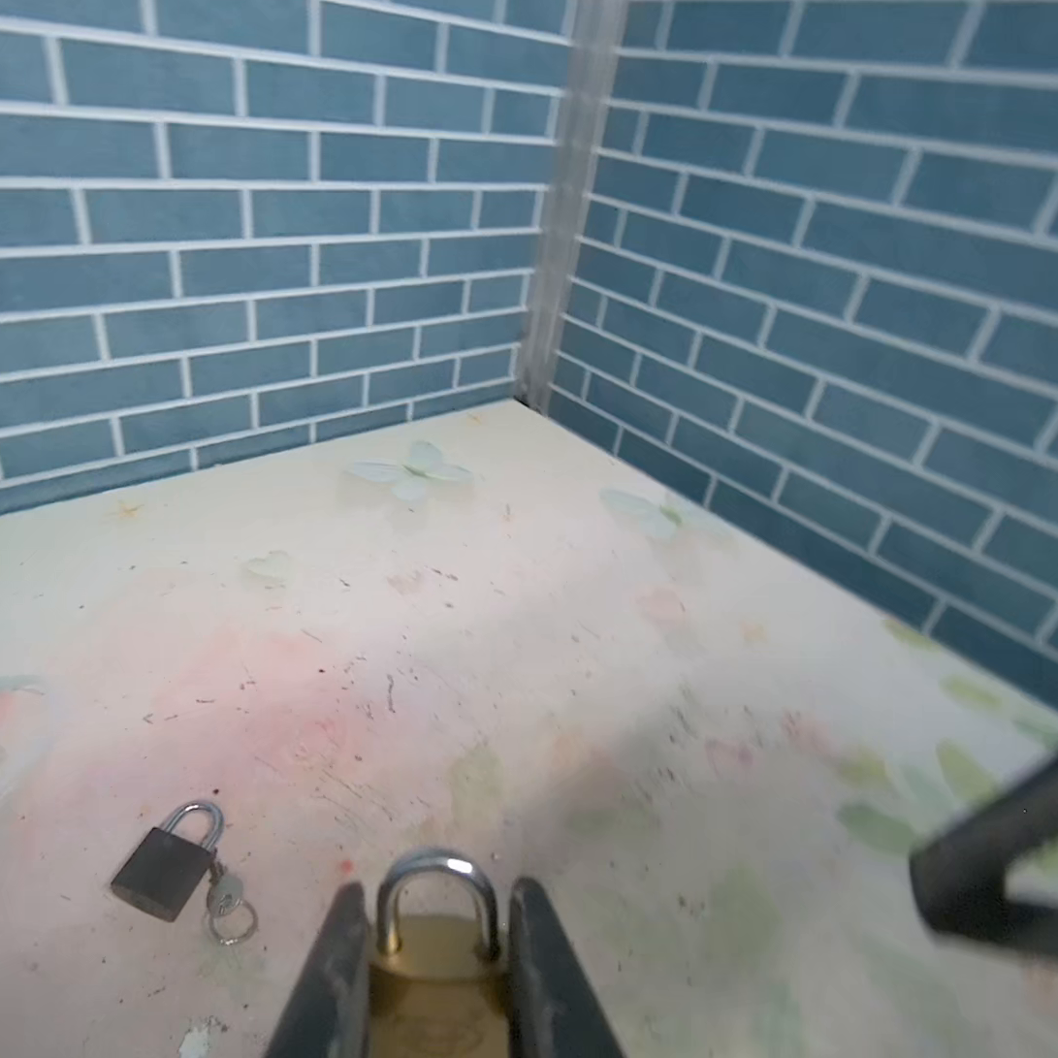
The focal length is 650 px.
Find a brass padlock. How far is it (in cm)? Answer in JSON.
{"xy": [435, 962], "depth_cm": 7.6}
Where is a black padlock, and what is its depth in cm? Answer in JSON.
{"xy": [158, 878], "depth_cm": 28.5}
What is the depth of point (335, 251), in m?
0.60
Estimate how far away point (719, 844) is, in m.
0.34
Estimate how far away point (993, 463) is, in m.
0.49
